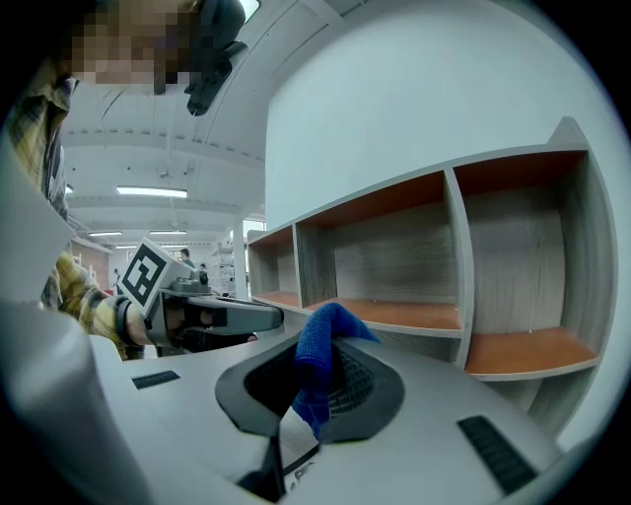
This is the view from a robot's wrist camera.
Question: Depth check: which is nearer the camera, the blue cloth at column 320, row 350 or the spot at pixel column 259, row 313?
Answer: The blue cloth at column 320, row 350.

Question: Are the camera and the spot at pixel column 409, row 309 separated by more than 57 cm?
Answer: No.

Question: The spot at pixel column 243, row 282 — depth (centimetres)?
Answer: 380.6 cm.

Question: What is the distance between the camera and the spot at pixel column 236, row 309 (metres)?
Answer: 0.137 m.

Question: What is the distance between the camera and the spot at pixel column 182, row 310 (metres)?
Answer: 0.122 m.

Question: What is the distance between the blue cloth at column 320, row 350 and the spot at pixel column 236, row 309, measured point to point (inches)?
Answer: 4.0 in.

